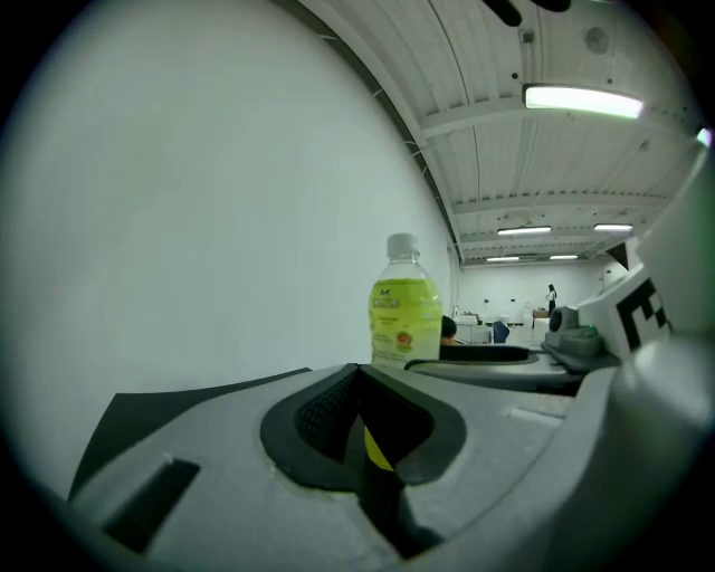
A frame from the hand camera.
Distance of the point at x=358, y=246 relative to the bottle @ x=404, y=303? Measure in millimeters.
568

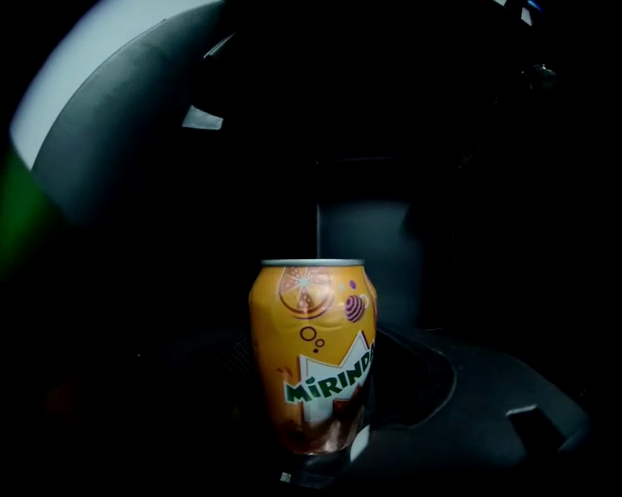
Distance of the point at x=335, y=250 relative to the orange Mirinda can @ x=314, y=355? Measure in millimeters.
247

